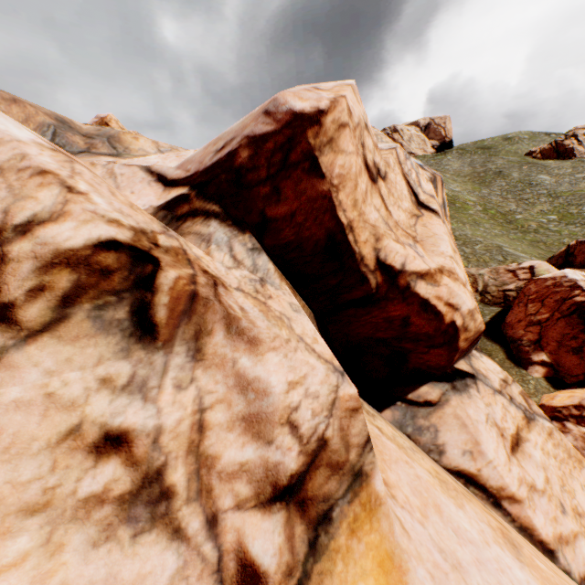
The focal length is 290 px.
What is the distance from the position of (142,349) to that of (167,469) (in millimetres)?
1567

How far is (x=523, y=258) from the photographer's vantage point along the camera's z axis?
26953mm

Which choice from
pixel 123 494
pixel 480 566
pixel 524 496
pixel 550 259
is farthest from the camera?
pixel 550 259

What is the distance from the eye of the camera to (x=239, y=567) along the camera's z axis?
374 cm

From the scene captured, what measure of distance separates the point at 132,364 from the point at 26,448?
1290 mm

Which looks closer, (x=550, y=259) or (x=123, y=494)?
(x=123, y=494)

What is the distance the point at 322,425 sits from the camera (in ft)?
15.6

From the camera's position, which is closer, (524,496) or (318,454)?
(318,454)

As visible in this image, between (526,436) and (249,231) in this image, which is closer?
(249,231)

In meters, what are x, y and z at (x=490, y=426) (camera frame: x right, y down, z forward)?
(5.64, 3.82, 8.34)

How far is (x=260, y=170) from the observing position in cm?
613

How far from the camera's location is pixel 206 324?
173 inches

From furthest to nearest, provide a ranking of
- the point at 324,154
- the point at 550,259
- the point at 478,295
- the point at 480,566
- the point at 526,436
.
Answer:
the point at 550,259
the point at 478,295
the point at 526,436
the point at 324,154
the point at 480,566

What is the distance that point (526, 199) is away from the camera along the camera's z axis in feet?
147

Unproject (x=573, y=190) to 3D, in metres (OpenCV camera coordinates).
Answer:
(41.56, -15.07, 43.25)

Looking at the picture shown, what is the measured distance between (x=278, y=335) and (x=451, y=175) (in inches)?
2891

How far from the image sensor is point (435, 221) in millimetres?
10102

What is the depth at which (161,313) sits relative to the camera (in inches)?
161

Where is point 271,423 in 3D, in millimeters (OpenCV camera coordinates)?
(-311, 1986, 4430)

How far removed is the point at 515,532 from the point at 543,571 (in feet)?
8.66

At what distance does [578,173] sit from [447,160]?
3018cm

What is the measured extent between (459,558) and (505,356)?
52.4 feet

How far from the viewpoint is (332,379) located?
5102 millimetres
